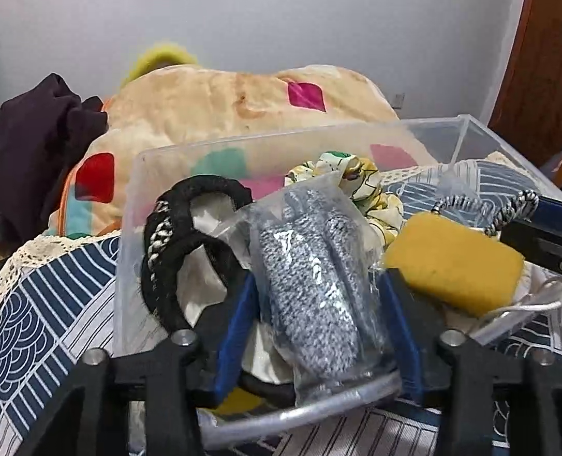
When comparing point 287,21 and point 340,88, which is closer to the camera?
point 340,88

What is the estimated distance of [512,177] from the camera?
0.186 metres

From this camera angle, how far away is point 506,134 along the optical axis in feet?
5.808

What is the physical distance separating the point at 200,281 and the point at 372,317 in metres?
0.064

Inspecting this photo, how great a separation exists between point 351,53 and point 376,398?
1658 millimetres

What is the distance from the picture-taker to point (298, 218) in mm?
119

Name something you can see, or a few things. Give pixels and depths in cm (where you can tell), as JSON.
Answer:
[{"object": "clear plastic bin", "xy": [427, 132]}, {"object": "yellow sponge", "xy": [453, 263], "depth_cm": 12.6}]

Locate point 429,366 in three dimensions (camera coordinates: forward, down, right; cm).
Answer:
(6.7, 3.5, 3.5)

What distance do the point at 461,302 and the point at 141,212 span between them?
6.20 inches

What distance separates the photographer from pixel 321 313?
0.102 meters

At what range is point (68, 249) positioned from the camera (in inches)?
9.52

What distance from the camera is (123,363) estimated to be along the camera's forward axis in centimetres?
7.5

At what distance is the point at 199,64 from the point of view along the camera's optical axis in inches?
49.62

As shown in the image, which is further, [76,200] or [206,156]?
[76,200]

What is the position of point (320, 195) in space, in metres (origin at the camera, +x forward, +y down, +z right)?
(0.127, -0.013, 0.016)

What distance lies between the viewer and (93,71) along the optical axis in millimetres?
1109

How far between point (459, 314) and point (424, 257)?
0.032m

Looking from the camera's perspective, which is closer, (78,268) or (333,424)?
(333,424)
